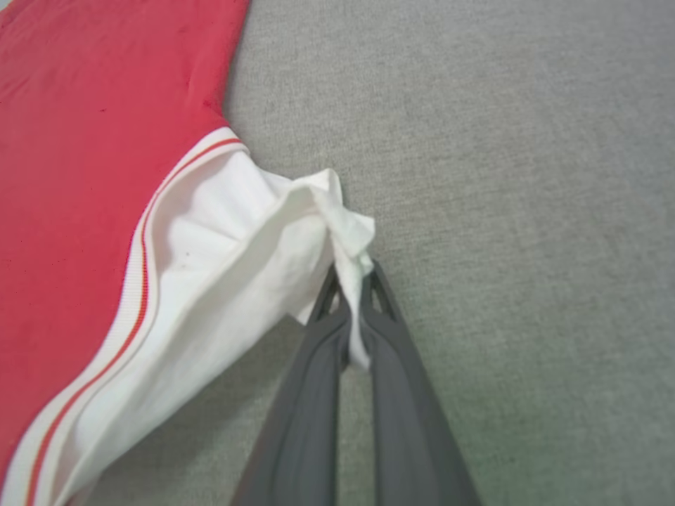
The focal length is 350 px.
* **point column 460, row 22 distance from lens (inches):** 7.2
* **Euclidean distance point column 673, row 34 to point column 189, row 95 (inches):** 10.0
* **camera depth of point column 599, row 131 (inches):** 5.4
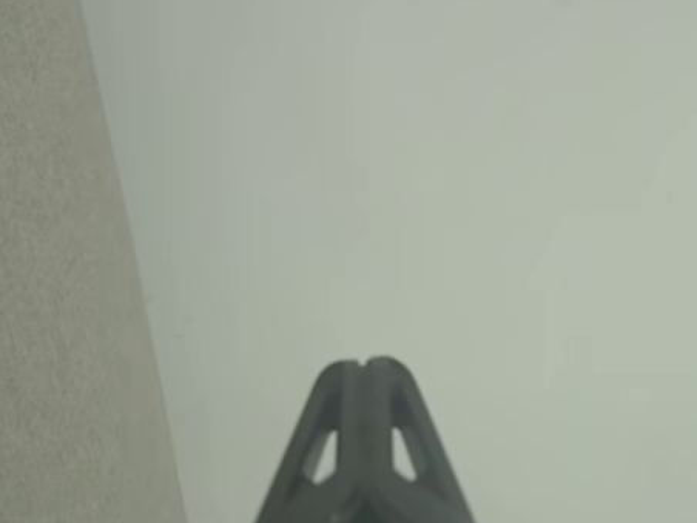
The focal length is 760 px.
* **point column 193, row 179 distance from lens (inches):** 24.4
* **Euclidean distance point column 580, row 491 to point column 495, row 232 (inches):** 12.4
* **camera depth of point column 673, row 468 (inches):** 28.5
